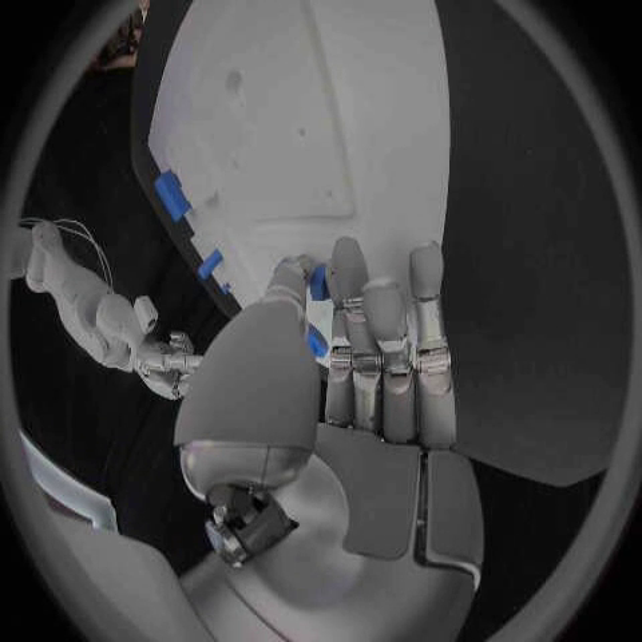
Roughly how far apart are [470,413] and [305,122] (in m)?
0.278

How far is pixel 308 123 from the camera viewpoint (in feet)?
0.229

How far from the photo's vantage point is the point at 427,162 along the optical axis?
62mm

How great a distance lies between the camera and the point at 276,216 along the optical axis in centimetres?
12.6

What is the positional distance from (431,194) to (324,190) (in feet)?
0.186

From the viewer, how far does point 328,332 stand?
21.5 cm

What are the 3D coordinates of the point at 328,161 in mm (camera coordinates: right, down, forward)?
(3, -66, 79)

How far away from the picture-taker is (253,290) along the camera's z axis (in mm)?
270

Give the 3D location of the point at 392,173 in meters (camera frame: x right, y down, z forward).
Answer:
(0.034, -0.058, 0.074)

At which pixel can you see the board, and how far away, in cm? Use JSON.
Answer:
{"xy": [300, 121], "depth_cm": 7.0}

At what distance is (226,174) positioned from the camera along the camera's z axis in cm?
12.7

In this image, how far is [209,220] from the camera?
20.7cm

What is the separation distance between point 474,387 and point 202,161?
327 mm

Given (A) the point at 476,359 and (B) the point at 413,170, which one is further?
(A) the point at 476,359

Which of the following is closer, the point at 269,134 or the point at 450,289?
the point at 269,134

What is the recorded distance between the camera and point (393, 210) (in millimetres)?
87

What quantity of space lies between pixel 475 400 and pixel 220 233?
1.159 feet

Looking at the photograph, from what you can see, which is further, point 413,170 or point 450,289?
point 450,289
